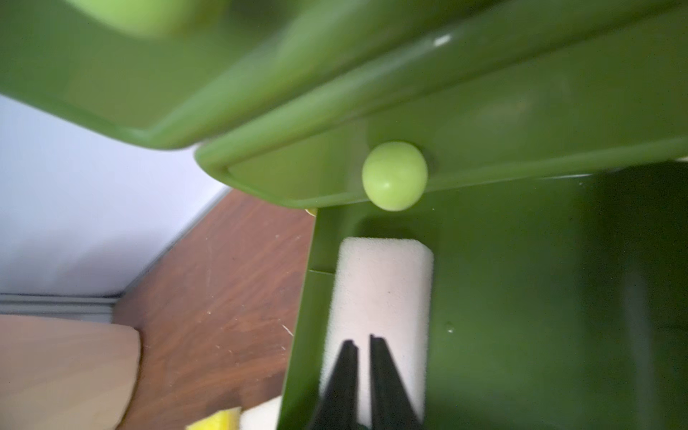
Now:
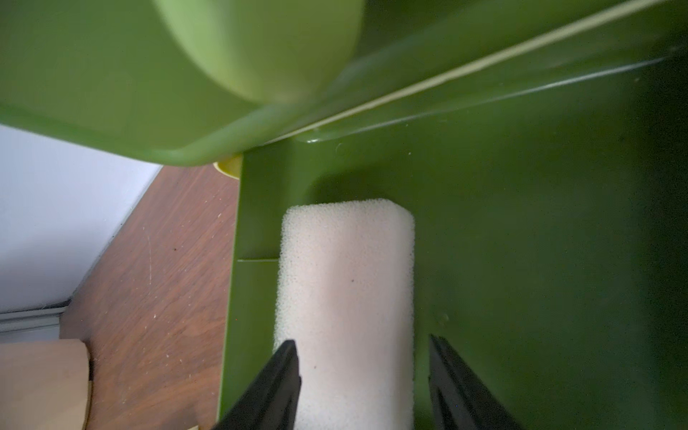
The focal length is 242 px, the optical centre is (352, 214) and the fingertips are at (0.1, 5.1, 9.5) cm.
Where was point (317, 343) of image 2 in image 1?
[360, 334]
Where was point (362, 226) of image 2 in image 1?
[398, 256]
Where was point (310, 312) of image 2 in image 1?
[356, 312]
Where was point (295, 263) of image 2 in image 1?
[347, 277]
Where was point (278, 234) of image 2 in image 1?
[336, 255]
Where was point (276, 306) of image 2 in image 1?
[330, 306]
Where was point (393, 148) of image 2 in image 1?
[421, 205]
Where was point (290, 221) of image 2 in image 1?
[346, 247]
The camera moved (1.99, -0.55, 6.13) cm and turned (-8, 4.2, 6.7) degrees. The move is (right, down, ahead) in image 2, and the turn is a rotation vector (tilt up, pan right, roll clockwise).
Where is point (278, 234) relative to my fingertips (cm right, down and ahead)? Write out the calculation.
Same point in image 1: (336, 255)
Lens distortion: small
Without the rotation = (336, 255) rotated by (8, -4.2, -6.7) degrees = (321, 224)
Parallax in x = 321 - 278 = 43 px
Pixels from centre = 321 - 352 = -31 px
Depth = (focal length * move right - pixels from centre * move ahead) / parallax = (242 * 1.99 - (-31) * 6.13) / 43 = (481.58 - (-190.03)) / 43 = 671.61 / 43 = 15.6 cm
Right of the camera = (x - centre x) * depth / focal length = (278 - 352) * 15.6 / 242 = -4.8 cm
Down from the camera = (y - centre y) * depth / focal length = (234 - 214) * 15.6 / 242 = 1.3 cm
Offset = (right, down, depth) - fingertips = (-4.8, 1.3, 15.6) - (0.1, 5.1, 9.5) = (-4.9, -3.8, 6.1) cm
Between the fingers? no
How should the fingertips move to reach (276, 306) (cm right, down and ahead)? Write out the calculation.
Same point in image 1: (330, 306)
Lens distortion: small
Without the rotation = (330, 306) rotated by (8, -4.2, -6.7) degrees = (322, 272)
Parallax in x = 322 - 276 = 46 px
Pixels from centre = 322 - 352 = -30 px
Depth = (focal length * move right - pixels from centre * move ahead) / parallax = (242 * 1.99 - (-30) * 6.13) / 46 = (481.58 - (-183.9)) / 46 = 665.48 / 46 = 14.5 cm
Right of the camera ~ -4.6 cm
Down from the camera ~ 5.2 cm
Offset = (right, down, depth) - fingertips = (-4.6, 5.2, 14.5) - (0.1, 5.1, 9.5) = (-4.7, 0.1, 5.0) cm
Between the fingers? no
